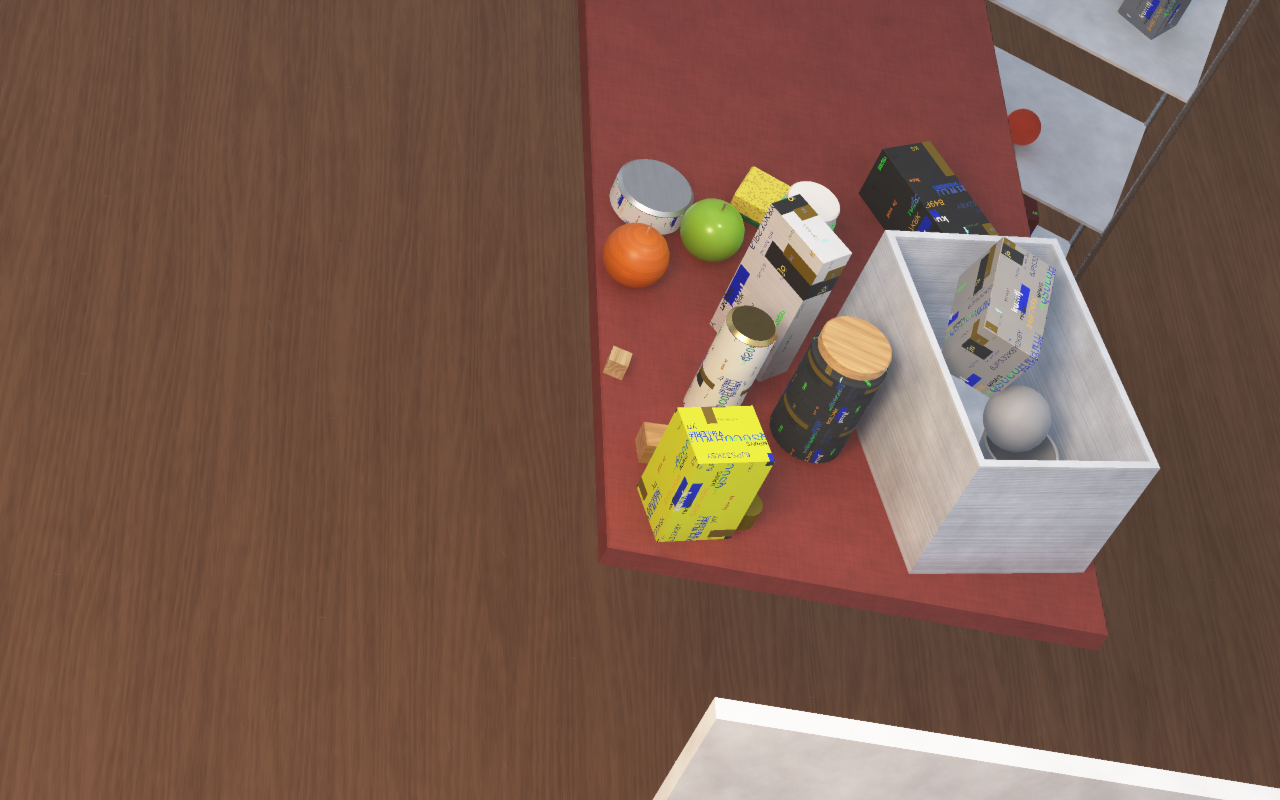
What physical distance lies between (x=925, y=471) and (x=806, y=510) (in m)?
0.125

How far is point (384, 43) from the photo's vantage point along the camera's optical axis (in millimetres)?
4220

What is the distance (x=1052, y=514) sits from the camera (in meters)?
2.561

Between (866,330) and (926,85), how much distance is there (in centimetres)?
62.0

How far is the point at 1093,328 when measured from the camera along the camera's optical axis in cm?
264.6

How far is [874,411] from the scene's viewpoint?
2.654 meters

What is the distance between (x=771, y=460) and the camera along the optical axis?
2450 millimetres

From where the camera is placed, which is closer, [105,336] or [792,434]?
[792,434]

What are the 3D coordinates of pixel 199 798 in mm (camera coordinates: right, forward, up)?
(-534, 3210, -483)

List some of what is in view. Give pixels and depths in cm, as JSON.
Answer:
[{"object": "box", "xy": [998, 317], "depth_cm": 255.3}, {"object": "can", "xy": [651, 195], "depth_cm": 276.7}]

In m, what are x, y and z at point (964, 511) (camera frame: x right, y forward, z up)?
(0.309, 2.518, -0.106)

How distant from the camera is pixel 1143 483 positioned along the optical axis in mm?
2557

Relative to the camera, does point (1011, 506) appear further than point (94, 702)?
No

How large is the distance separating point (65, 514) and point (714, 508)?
4.064 feet

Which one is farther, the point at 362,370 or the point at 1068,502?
the point at 362,370

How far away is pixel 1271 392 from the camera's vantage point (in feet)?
14.345

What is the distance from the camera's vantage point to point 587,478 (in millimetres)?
3755

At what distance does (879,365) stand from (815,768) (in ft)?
1.831
